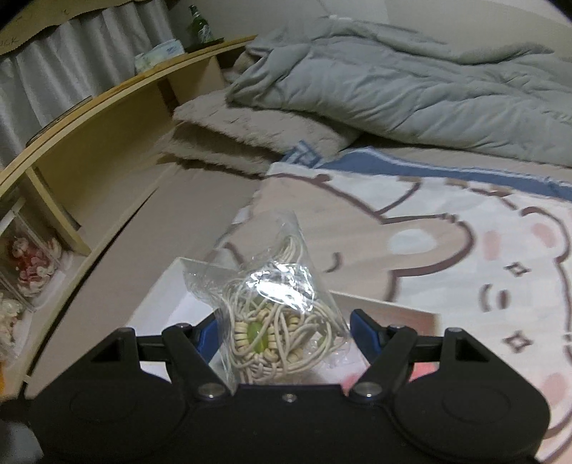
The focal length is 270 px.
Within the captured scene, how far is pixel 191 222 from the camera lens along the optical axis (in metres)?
0.508

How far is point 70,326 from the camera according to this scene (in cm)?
37.9

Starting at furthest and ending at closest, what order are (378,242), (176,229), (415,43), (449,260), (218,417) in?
(415,43)
(176,229)
(378,242)
(449,260)
(218,417)

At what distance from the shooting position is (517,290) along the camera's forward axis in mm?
229

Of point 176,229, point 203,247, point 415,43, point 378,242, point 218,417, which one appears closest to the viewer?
point 218,417

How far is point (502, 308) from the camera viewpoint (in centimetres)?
22.5

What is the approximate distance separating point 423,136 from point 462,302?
38.6 centimetres

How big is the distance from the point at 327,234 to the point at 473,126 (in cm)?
40.6

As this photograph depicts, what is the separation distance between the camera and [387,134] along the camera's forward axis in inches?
20.21

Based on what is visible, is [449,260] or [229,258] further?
[229,258]

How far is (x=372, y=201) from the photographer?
1.297 ft

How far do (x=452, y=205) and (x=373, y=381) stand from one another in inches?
14.42

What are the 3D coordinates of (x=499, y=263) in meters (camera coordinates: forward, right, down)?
(0.260, 0.261, 0.015)

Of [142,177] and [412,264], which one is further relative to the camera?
[142,177]

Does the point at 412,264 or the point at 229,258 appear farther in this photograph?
the point at 229,258

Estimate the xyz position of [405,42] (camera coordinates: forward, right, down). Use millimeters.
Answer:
(547, 335, -604)

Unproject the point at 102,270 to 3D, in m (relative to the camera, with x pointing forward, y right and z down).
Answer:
(0.472, -0.399, 0.040)

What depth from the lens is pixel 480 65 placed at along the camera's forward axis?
502 mm

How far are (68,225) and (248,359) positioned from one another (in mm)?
545

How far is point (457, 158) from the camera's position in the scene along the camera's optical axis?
0.447 meters

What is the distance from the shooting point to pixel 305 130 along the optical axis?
0.527m

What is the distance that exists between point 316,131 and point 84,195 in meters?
0.681

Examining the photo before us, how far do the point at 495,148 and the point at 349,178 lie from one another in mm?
355
